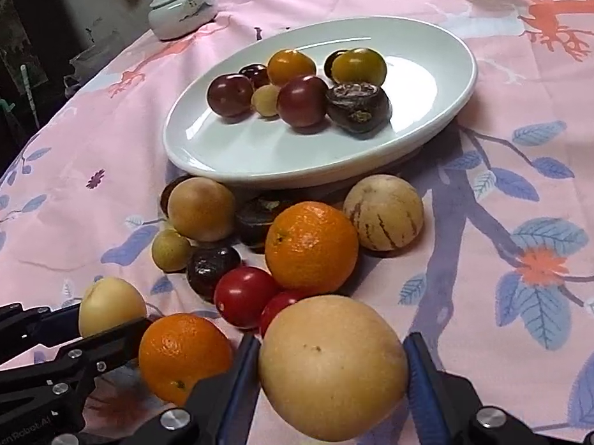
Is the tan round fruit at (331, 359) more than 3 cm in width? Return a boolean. True
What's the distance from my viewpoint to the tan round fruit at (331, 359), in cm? 10.0 cm.
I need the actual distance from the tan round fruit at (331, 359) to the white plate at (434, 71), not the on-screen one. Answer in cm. 27.5 cm.
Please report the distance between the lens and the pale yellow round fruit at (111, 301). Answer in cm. 17.0 cm.
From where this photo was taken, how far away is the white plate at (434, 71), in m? 0.296 m.
